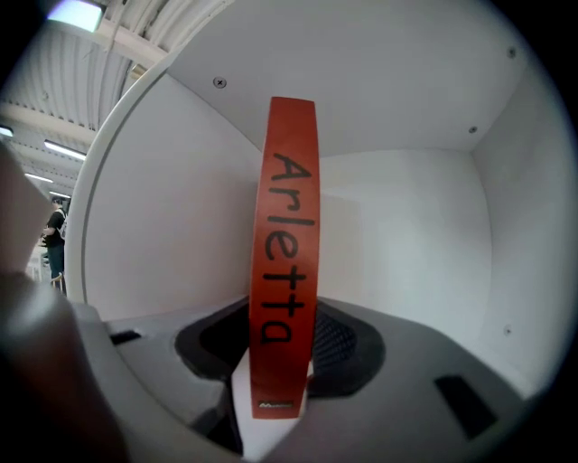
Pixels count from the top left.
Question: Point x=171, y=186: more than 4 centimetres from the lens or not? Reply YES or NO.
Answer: YES.

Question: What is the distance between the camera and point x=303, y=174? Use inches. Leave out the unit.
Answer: 3.4

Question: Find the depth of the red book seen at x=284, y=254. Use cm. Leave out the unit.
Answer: 8.1

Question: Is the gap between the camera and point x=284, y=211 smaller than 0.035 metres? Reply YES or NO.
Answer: NO.

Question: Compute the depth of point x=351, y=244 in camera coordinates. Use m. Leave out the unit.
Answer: 0.182

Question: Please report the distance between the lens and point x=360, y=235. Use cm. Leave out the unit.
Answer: 17.8

